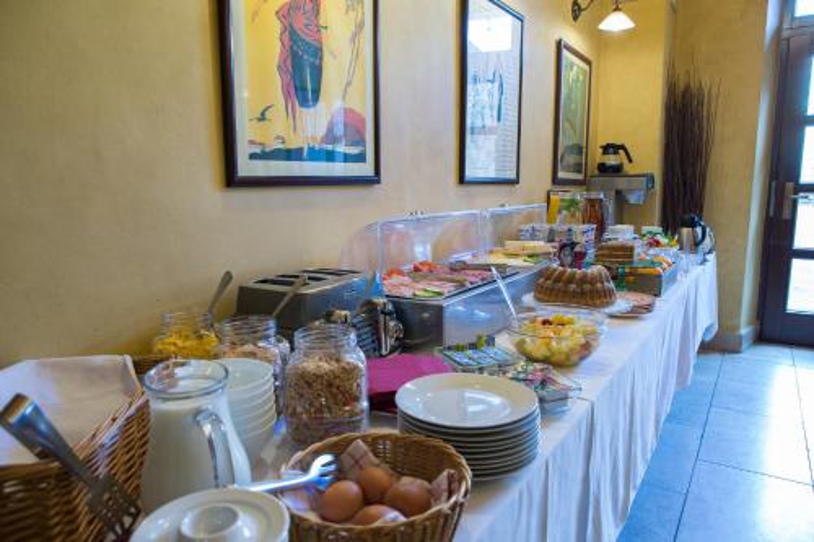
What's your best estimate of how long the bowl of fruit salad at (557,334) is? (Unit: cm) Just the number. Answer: 21
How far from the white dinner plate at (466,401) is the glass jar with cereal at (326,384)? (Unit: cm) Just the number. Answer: 22
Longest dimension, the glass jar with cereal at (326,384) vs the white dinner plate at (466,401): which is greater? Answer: white dinner plate
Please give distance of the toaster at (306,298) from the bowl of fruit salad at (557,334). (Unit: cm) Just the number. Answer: 56
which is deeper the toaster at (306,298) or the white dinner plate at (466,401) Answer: toaster
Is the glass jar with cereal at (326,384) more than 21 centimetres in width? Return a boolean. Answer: false
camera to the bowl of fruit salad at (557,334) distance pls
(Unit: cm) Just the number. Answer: 153
